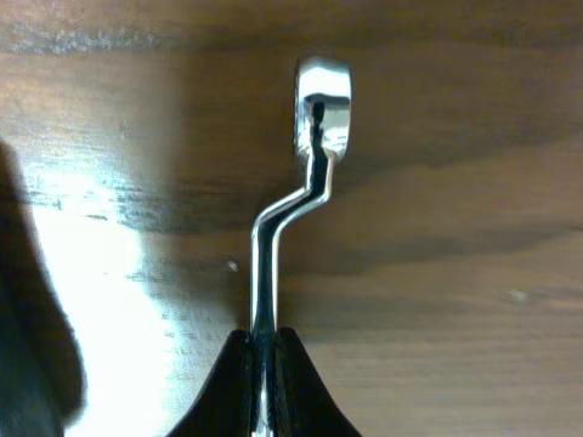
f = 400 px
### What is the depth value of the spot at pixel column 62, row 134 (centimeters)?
7.7 cm.

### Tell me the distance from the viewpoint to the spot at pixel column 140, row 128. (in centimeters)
7.9 cm.

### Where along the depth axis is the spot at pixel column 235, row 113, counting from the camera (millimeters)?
81 mm.

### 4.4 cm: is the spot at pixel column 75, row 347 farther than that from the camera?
Yes.

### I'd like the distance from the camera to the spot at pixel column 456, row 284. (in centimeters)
10.7 cm.

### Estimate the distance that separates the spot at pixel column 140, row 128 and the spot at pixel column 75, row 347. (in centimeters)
5.9 cm.

